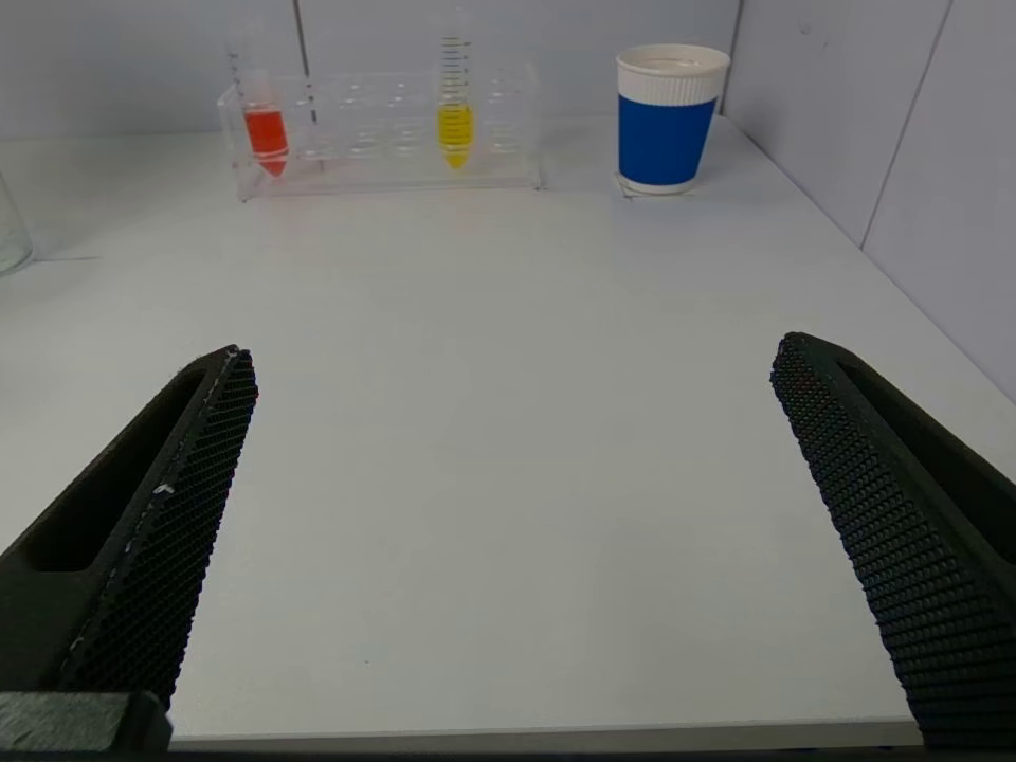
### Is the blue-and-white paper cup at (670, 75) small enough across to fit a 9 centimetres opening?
yes

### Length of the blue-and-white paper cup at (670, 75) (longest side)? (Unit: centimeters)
approx. 10.7 centimetres

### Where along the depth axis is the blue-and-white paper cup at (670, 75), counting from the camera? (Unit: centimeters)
approx. 45.4 centimetres

